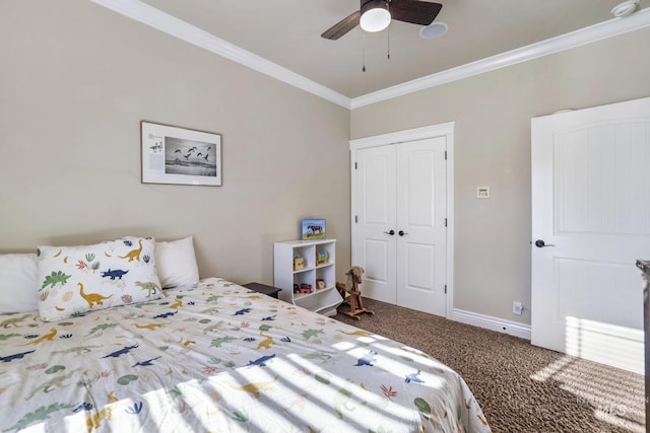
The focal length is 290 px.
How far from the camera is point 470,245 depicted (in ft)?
10.0

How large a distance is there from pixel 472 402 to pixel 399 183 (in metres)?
2.74

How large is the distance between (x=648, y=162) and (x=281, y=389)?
287cm

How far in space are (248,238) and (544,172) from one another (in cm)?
270

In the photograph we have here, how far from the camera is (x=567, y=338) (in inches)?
92.9

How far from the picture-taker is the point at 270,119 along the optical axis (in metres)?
3.02

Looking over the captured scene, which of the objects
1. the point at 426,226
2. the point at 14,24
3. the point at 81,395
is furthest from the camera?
the point at 426,226

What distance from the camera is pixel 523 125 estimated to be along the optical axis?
2.71m

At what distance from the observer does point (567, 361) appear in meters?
2.25

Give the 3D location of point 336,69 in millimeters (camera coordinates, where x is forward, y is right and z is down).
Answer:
(3070, 123, -1555)

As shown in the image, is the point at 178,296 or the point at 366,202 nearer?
the point at 178,296

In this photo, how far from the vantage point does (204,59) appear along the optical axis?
2.48 m

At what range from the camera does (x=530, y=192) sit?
2.67 meters

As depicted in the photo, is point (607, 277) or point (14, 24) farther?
point (607, 277)

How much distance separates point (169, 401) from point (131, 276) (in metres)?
1.15

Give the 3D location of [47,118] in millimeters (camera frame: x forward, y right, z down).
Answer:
(1776, -1697, -602)

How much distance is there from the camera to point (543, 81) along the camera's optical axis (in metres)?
2.61

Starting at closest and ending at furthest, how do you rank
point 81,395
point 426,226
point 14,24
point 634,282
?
point 81,395 < point 14,24 < point 634,282 < point 426,226

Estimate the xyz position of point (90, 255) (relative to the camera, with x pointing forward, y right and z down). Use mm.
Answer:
(1625, -1308, 216)

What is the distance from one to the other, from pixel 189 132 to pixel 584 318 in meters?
3.50

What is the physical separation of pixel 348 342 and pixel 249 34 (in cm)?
253

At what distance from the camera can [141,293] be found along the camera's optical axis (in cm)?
172

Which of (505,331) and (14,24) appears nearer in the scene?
(14,24)
